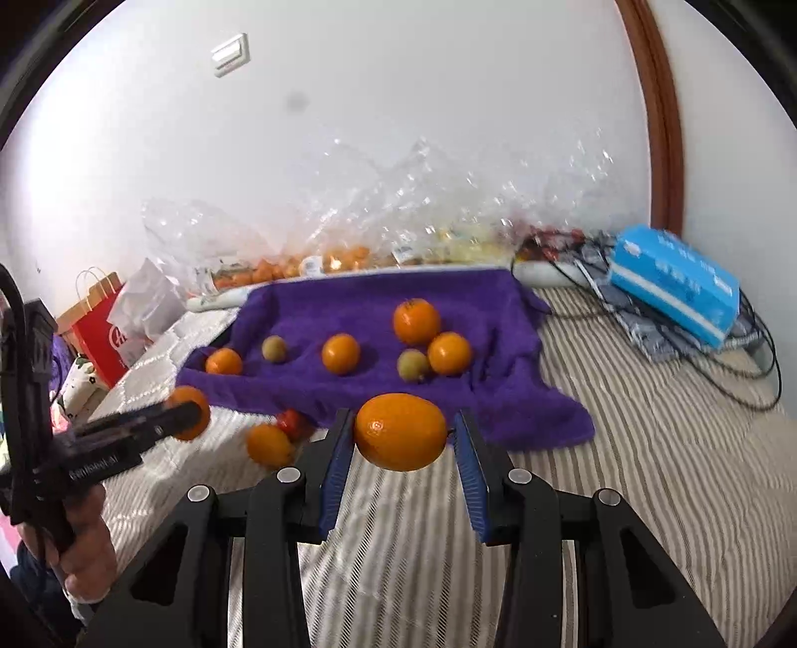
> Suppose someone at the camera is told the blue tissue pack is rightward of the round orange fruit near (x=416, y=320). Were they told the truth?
yes
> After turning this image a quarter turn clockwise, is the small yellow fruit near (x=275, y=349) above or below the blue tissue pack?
above
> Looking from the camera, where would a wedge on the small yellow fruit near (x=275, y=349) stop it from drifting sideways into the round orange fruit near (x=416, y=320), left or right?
right
